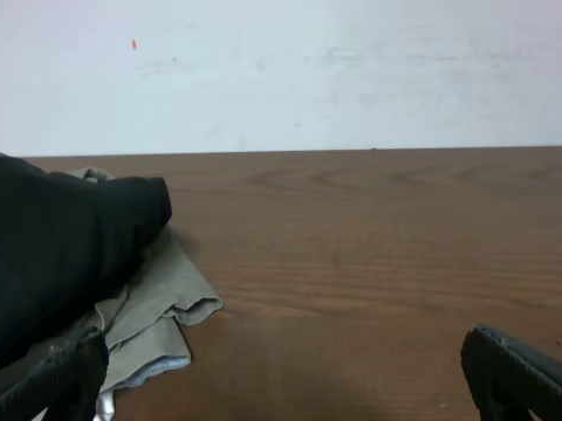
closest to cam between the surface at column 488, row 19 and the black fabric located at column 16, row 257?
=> black fabric located at column 16, row 257
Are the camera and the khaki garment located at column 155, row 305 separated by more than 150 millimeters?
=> yes
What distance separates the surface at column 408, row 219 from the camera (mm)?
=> 439
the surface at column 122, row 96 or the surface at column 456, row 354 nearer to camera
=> surface at column 456, row 354
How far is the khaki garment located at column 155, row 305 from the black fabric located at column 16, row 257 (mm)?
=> 105
